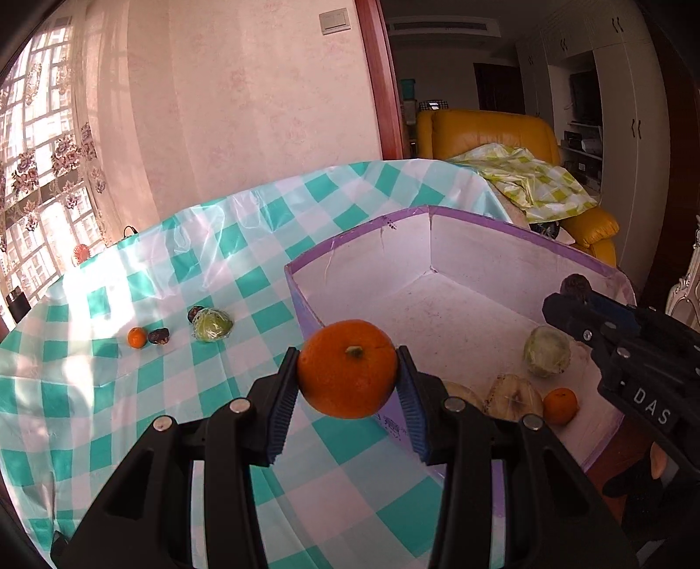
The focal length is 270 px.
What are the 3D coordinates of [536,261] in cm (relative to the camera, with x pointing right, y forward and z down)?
(22.9, 27.0, -3.1)

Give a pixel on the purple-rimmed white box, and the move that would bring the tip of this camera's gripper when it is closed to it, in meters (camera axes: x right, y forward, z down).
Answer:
(359, 232), offset (0.014, 0.204, -0.104)

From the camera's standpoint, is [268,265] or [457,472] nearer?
[457,472]

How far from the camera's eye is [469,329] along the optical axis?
0.313 m

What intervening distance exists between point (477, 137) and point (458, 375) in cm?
127.1

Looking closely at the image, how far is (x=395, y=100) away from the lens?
2.036 feet

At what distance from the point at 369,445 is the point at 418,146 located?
143.2 centimetres

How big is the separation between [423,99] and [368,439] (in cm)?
447.8

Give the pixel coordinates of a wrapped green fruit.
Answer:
[213, 324]

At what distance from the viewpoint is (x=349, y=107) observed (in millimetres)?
666

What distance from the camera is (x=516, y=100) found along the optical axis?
283.6cm

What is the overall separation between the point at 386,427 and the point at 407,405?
5.65 inches

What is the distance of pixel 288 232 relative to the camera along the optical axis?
0.529 meters

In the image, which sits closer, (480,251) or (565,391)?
(565,391)

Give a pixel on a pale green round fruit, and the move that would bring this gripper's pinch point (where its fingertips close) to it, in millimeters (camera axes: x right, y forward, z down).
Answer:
(547,352), offset (208, 89, 34)

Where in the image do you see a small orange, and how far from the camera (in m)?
[560,406], 0.169 m

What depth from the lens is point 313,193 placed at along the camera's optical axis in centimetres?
55.0

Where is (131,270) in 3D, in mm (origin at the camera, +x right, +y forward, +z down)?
(-432, 407, -33)

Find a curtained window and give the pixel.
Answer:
(35, 175)

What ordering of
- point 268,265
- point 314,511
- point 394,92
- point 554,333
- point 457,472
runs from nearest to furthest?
1. point 457,472
2. point 314,511
3. point 554,333
4. point 268,265
5. point 394,92

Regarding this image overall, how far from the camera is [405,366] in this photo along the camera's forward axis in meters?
0.103

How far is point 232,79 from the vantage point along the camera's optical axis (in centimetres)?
66.7
